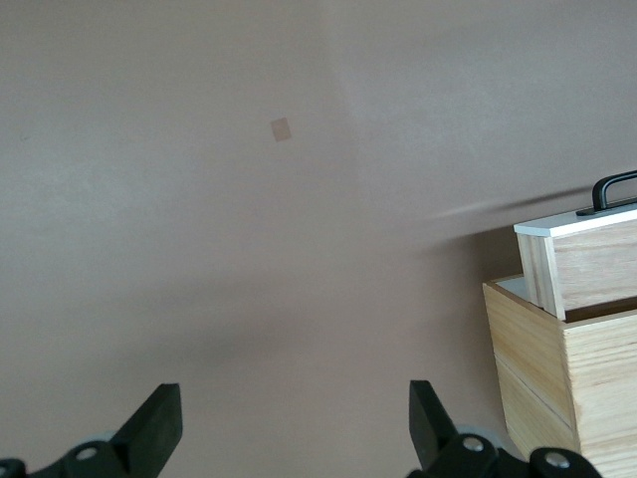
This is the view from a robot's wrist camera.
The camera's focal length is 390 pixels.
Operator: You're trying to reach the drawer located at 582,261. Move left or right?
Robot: right
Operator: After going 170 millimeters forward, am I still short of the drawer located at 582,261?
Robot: Yes
